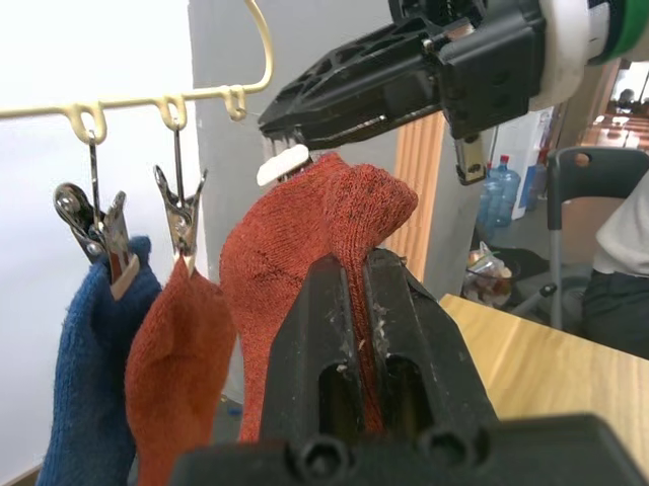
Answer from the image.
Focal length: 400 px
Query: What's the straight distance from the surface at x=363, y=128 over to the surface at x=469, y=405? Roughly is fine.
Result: about 120 millimetres
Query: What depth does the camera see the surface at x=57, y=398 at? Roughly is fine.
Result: about 153 millimetres
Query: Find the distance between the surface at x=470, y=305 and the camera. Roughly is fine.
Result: about 529 millimetres
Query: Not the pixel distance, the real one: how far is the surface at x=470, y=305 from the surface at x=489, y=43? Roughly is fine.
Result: about 450 millimetres
